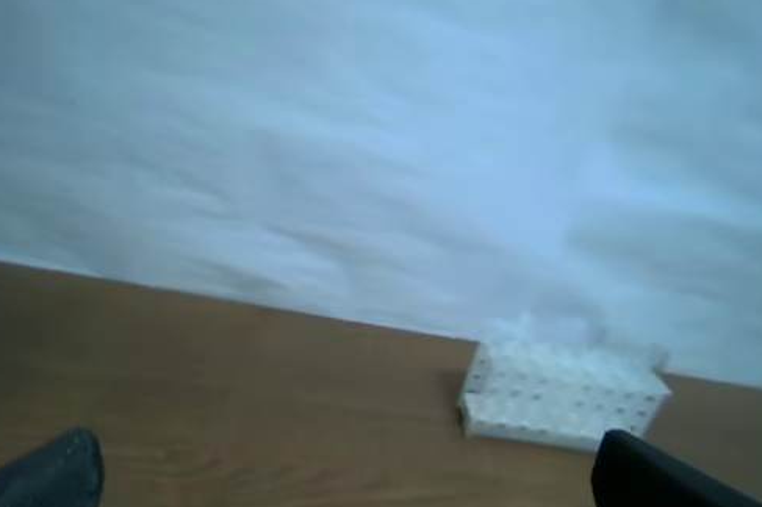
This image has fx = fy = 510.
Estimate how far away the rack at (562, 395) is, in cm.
49.0
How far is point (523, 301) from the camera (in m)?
0.66
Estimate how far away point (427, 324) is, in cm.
67.4
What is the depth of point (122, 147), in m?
0.57
